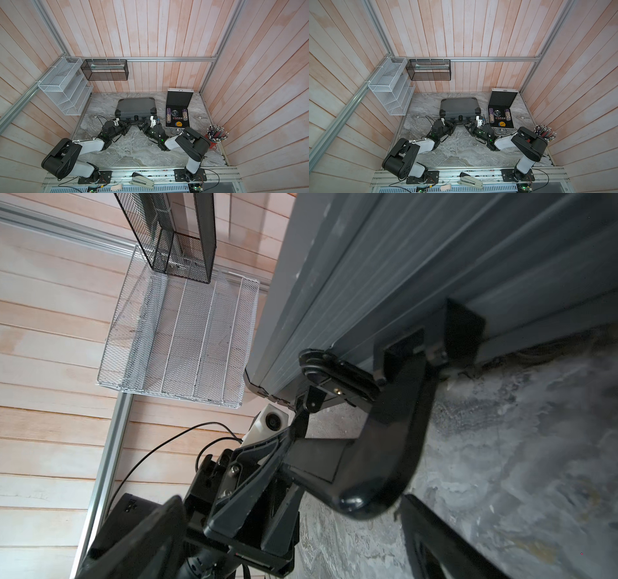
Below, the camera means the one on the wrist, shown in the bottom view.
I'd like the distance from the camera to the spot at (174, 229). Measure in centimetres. approx. 50.2 centimetres
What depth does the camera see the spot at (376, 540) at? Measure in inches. approx. 9.0 inches
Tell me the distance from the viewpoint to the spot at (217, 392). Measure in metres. approx. 0.547 metres
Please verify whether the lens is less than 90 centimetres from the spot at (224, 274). yes
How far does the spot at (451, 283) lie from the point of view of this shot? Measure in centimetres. approx. 6.3 centimetres
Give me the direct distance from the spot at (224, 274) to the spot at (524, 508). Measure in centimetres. approx. 67.7 centimetres
